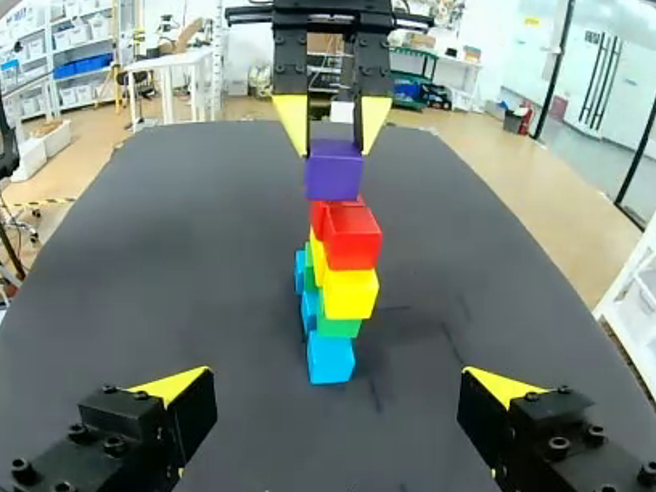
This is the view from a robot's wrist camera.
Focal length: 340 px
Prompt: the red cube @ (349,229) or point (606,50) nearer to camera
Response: red cube @ (349,229)

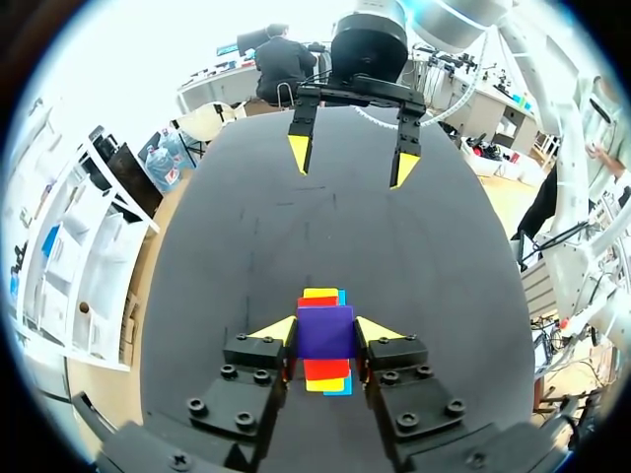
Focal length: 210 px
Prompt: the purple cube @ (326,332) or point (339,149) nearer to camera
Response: purple cube @ (326,332)

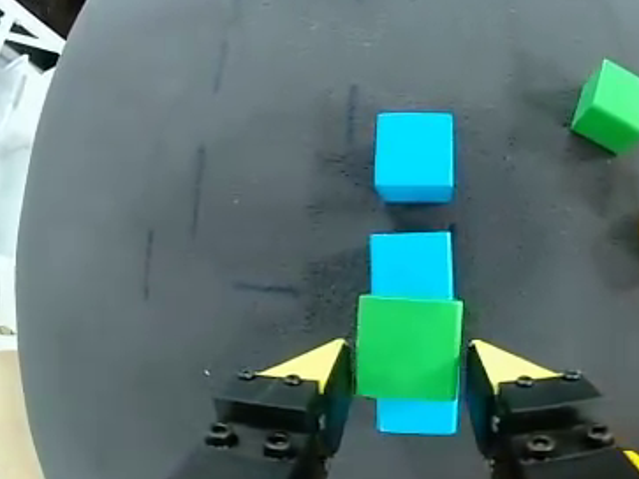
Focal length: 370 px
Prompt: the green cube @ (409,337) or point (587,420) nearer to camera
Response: point (587,420)

